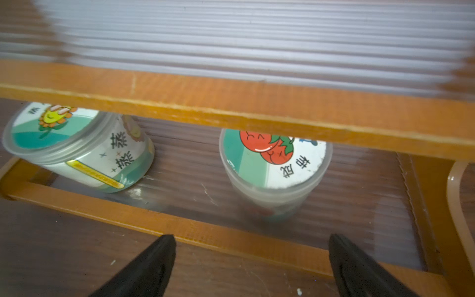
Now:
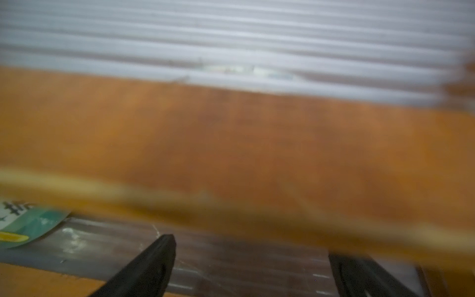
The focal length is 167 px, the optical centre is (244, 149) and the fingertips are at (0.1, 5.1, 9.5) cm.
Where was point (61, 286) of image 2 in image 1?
[149, 216]
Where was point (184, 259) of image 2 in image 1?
[222, 206]
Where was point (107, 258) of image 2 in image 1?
[173, 203]
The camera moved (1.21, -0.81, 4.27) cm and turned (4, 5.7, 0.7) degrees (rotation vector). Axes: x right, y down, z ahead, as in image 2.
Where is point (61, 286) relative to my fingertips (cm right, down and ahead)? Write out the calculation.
Match in image 1: (149, 216)
Lens distortion: small
Without the rotation = (149, 216) rotated by (-4, -5.7, -0.7) degrees = (123, 236)
Shift in x = 123 - 61 = 62 px
Pixels from centre = 123 - 244 = -121 px
Depth = (focal length * move right - pixels from centre * move ahead) / shift = (167 * 1.21 - (-121) * 4.27) / 62 = (202.07 - (-516.67)) / 62 = 718.74 / 62 = 11.6 cm
Right of the camera ~ -12.8 cm
Down from the camera ~ 8.9 cm
From the fingertips = (right, down, depth) - fingertips = (-12.8, 8.9, 11.6) - (0.1, 5.1, 9.5) = (-12.9, 3.8, 2.1) cm
Between the fingers? no
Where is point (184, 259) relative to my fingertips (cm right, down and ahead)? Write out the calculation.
Match in image 1: (222, 206)
Lens distortion: small, but non-square pixels can throw off triangulation
Estimated depth ~ 14.7 cm
Right of the camera ~ -5.3 cm
Down from the camera ~ 9.0 cm
From the fingertips = (right, down, depth) - fingertips = (-5.3, 9.0, 14.7) - (0.1, 5.1, 9.5) = (-5.4, 3.9, 5.2) cm
Between the fingers? no
